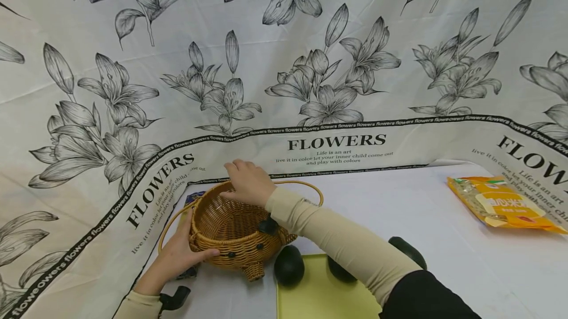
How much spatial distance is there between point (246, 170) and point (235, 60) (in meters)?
0.309

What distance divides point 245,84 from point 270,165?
31.2 centimetres

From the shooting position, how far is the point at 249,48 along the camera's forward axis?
494 millimetres

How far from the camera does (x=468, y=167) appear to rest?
69.2cm

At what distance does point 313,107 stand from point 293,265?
1.445 feet

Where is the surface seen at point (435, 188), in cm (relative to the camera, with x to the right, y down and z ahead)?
(47.6, 9.7, 63.5)

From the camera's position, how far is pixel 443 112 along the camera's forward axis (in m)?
0.598

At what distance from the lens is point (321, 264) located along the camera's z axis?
48.7cm

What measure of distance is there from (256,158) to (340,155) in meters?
0.282

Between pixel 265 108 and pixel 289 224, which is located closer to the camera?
pixel 289 224

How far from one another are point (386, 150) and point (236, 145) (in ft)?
1.603

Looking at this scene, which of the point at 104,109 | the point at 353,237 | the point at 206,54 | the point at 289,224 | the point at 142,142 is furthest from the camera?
the point at 142,142

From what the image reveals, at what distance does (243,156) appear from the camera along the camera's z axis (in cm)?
71.2

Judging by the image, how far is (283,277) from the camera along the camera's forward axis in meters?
0.440

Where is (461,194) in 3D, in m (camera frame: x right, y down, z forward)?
(0.511, 0.109, 0.588)

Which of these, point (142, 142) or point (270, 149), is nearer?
point (142, 142)

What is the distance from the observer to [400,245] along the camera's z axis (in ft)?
1.467

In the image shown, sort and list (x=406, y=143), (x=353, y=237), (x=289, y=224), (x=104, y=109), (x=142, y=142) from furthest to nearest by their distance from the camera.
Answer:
1. (x=406, y=143)
2. (x=142, y=142)
3. (x=104, y=109)
4. (x=289, y=224)
5. (x=353, y=237)

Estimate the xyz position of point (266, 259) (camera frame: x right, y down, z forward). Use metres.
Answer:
(-0.020, 0.236, 0.454)

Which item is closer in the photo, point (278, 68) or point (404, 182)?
point (278, 68)

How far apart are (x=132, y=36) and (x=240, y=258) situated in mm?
564

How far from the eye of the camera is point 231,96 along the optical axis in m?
0.576

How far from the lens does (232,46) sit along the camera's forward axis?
50.2 centimetres
